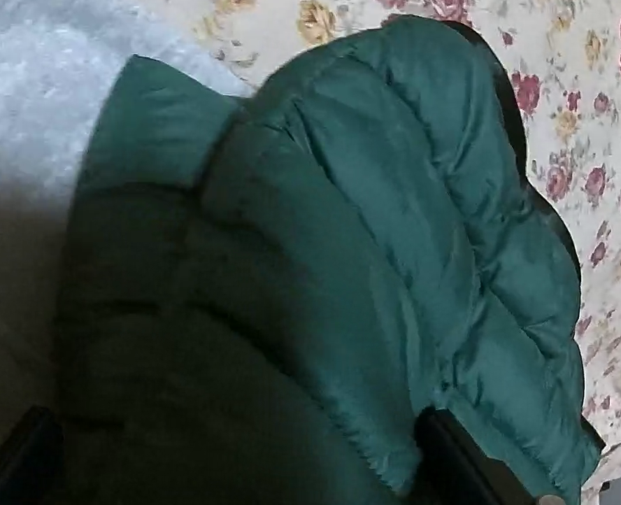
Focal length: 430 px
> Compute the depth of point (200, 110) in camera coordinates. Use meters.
0.103 m
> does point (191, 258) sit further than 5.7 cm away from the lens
Yes
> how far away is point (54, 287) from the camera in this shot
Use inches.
3.8 in
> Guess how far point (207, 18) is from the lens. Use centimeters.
17.5 cm
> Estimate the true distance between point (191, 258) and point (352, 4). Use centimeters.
18.0 cm
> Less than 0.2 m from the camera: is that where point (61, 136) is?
Yes
